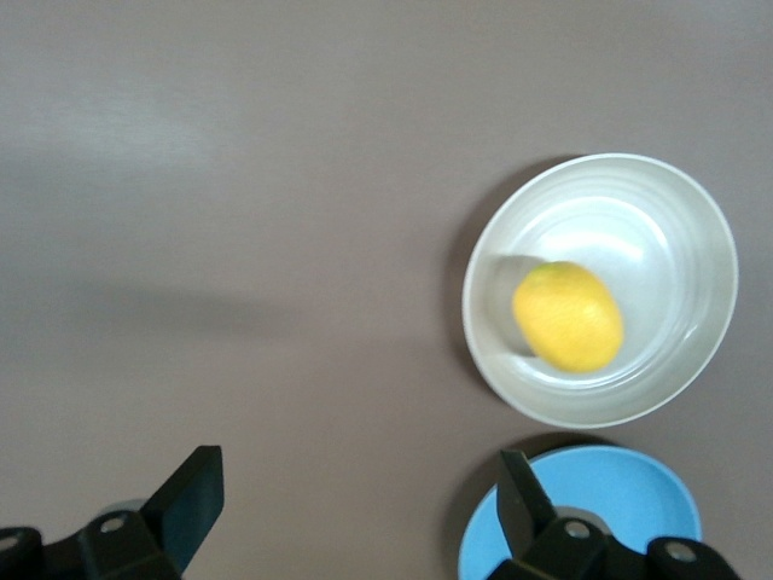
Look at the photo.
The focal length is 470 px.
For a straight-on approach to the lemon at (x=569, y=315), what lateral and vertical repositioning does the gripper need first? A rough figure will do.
Right: 12 cm, up: 4 cm
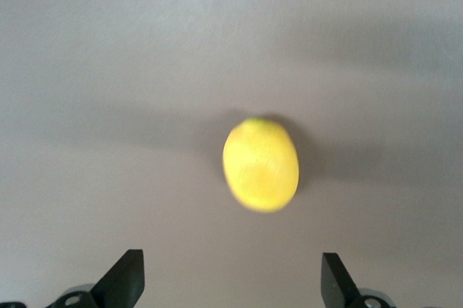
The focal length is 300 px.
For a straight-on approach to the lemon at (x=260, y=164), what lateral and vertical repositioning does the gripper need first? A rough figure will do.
Right: 2 cm, up: 5 cm
